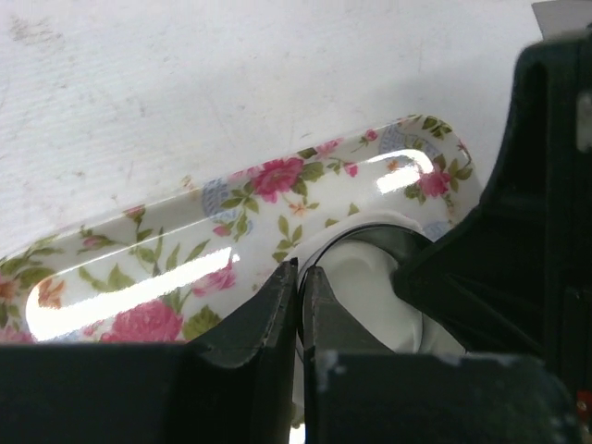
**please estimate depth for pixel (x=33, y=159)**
16.9 cm

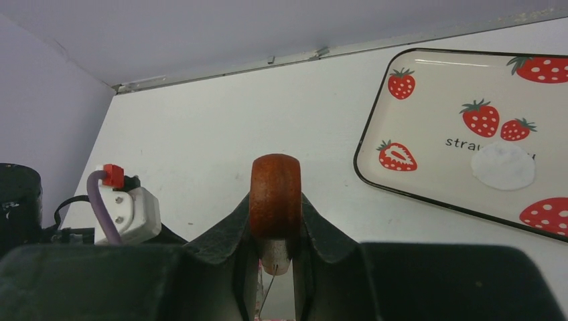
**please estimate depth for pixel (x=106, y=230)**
23.0 cm

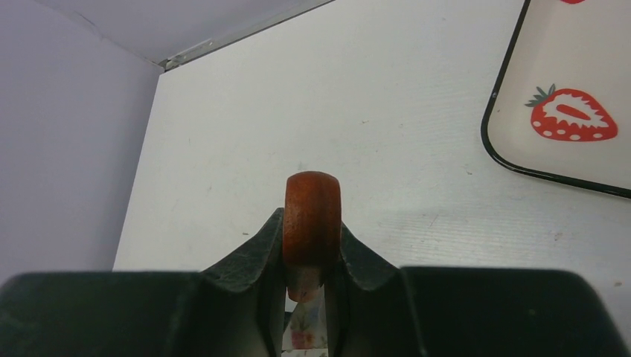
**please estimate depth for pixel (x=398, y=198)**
34.4 cm

